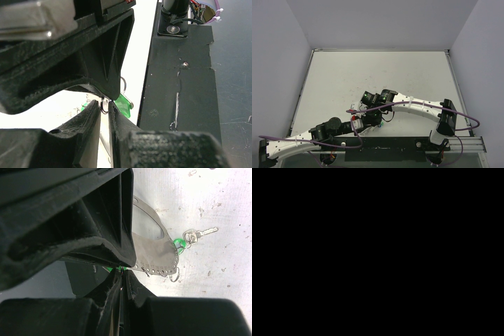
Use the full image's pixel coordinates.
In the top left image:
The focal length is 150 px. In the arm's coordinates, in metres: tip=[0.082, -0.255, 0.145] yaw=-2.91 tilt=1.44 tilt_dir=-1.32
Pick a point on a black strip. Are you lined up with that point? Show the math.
Black strip: at (184, 105)
Spot straight below the gripper: (103, 103)
Error right in the picture ≈ 0.133 m
Error up in the picture ≈ 0.054 m
Picture right, in the arm's axes = (cos(yaw), sin(yaw)) = (cos(-2.91), sin(-2.91)) = (-0.973, -0.230)
Picture up, in the arm's axes = (-sin(yaw), cos(yaw)) = (0.230, -0.973)
Move = error right · picture right + error up · picture up = 0.133 · (-0.973, -0.230) + 0.054 · (0.230, -0.973) = (-0.117, -0.083) m
Goal = tip + move = (0.082, -0.255) + (-0.117, -0.083) = (-0.035, -0.338) m
Distance to move = √((-0.117)² + (-0.083)²) = 0.143 m
Lined up (within 0.02 m)? 0.143 ≥ 0.02, so no
